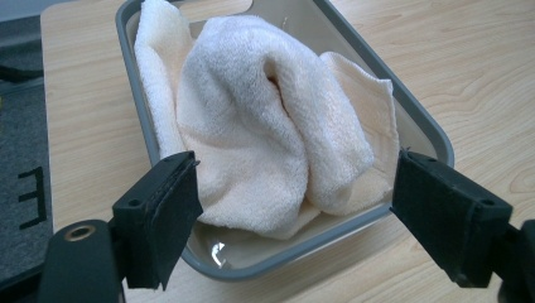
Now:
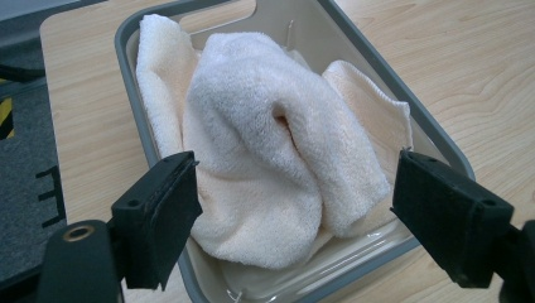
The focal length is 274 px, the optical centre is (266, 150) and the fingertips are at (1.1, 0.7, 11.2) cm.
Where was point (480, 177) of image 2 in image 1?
[460, 168]
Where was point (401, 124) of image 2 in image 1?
[385, 102]
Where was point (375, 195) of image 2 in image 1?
[359, 162]
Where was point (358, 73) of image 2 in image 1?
[347, 62]
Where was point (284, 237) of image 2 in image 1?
[270, 200]
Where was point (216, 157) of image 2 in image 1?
[207, 120]
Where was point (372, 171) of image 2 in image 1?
[357, 137]
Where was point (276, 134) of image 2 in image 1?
[267, 89]
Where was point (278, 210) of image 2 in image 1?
[265, 174]
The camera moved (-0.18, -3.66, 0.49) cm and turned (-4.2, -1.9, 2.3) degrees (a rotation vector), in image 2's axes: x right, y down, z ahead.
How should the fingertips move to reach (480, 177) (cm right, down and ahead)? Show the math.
In image 1: (460, 168)
Lens distortion: small
Without the rotation = (460, 168) rotated by (4.2, 1.9, -2.3) degrees = (474, 140)
Parallax in y = 140 - 177 = -37 px
Pixels from centre = 140 - 150 = -10 px
Depth = (focal length * move down - pixels from centre * move ahead) / parallax = (274 * (-3.66) - (-10) * 0.49) / (-37) = (-1002.84 - (-4.9)) / (-37) = -997.94 / (-37) = 27.0 cm
Right of the camera: about 21.3 cm
Down from the camera: about 2.6 cm
Offset = (right, down, depth) - fingertips = (21.3, 2.6, 27.0) - (1.1, 0.7, 11.2) = (20.2, 1.9, 15.8) cm
Between the fingers? no
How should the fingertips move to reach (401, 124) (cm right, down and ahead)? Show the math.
In image 1: (385, 102)
Lens distortion: small
Without the rotation = (385, 102) rotated by (4.2, 1.9, -2.3) degrees = (396, 75)
Parallax in y = 75 - 124 = -49 px
Pixels from centre = 75 - 150 = -75 px
Depth = (focal length * move down - pixels from centre * move ahead) / parallax = (274 * (-3.66) - (-75) * 0.49) / (-49) = (-1002.84 - (-36.75)) / (-49) = -966.09 / (-49) = 19.7 cm
Right of the camera = (x - centre x) * depth / focal length = (401 - 266) * 19.7 / 274 = 9.7 cm
Down from the camera = (y - centre y) * depth / focal length = (124 - 150) * 19.7 / 274 = -1.9 cm
Offset = (right, down, depth) - fingertips = (9.7, -1.9, 19.7) - (1.1, 0.7, 11.2) = (8.6, -2.6, 8.5) cm
Between the fingers? no
